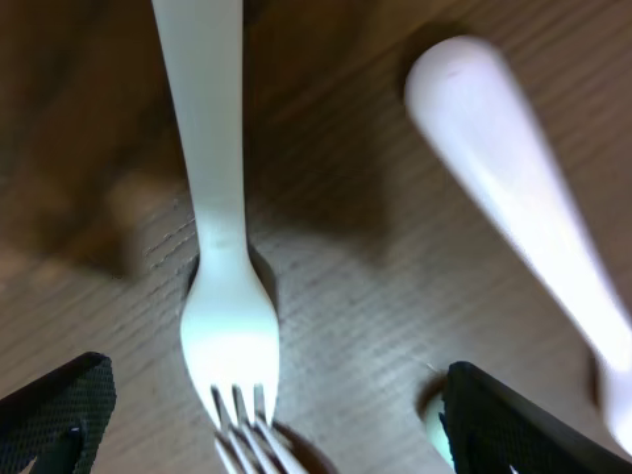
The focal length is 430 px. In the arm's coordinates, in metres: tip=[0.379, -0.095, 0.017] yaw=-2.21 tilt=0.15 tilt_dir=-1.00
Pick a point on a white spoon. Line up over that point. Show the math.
White spoon: pixel (468, 105)
Spot straight below the gripper: (270, 343)
Error right in the picture ≈ 0.048 m
Error up in the picture ≈ 0.062 m
Picture right, in the arm's axes = (cos(yaw), sin(yaw)) = (cos(-2.21), sin(-2.21)) = (-0.597, -0.803)
Picture up, in the arm's axes = (-sin(yaw), cos(yaw)) = (0.803, -0.597)
Move = error right × picture right + error up × picture up = 0.048 × (-0.597, -0.803) + 0.062 × (0.803, -0.597) = (0.021, -0.076) m
Goal = tip + move = (0.379, -0.095) + (0.021, -0.076) = (0.400, -0.171) m
Distance to move = √(0.021² + (-0.076)²) = 0.079 m
Lined up before moving (within 0.02 m)? 0.079 ≥ 0.02, so no
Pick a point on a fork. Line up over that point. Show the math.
Fork: pixel (228, 327)
Spot straight below the gripper: (270, 343)
Error right in the picture ≈ -0.010 m
Error up in the picture ≈ 0.005 m
Picture right, in the arm's axes = (cos(yaw), sin(yaw)) = (cos(-2.21), sin(-2.21)) = (-0.597, -0.803)
Picture up, in the arm's axes = (-sin(yaw), cos(yaw)) = (0.803, -0.597)
Move = error right × picture right + error up × picture up = -0.010 × (-0.597, -0.803) + 0.005 × (0.803, -0.597) = (0.010, 0.005) m
Goal = tip + move = (0.379, -0.095) + (0.010, 0.005) = (0.389, -0.090) m
Distance to move = √(0.010² + 0.005²) = 0.011 m
Lined up before moving (within 0.02 m)? 0.011 < 0.02, so yes
